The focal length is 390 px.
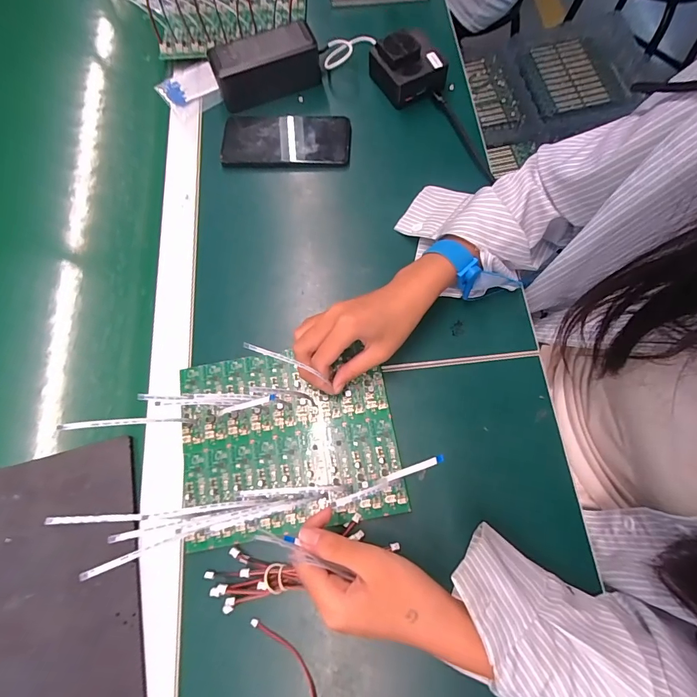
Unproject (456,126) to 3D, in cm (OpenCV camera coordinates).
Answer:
(12.7, -26.2, 45.5)

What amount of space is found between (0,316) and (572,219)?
5.639 feet

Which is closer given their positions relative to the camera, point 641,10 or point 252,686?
point 252,686

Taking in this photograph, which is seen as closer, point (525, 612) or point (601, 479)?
point (525, 612)

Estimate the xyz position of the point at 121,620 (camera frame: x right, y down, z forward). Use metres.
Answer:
(-0.189, 0.227, 0.323)

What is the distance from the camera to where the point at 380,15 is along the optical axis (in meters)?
0.540

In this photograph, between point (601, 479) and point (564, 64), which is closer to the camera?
point (601, 479)

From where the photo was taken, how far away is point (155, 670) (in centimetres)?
31.4

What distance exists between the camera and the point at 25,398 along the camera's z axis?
1.451 m

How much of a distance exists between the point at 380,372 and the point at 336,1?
0.524 m

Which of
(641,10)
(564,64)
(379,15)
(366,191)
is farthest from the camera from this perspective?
(641,10)

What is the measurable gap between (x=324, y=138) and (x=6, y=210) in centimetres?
126.0

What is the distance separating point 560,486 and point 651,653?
0.380ft

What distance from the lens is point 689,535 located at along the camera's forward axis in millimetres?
262

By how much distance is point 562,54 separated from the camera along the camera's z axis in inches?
32.82

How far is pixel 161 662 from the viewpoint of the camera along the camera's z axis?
31.5cm

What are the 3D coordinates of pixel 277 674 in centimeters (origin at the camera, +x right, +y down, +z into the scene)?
(-5.7, 26.0, 30.9)

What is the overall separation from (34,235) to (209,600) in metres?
1.426

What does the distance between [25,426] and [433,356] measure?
172.0cm

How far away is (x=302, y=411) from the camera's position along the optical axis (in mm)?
369

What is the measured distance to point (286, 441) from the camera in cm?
36.3

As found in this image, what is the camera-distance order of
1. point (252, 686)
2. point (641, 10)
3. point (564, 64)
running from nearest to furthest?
point (252, 686), point (564, 64), point (641, 10)

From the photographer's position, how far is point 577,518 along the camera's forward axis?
1.068ft
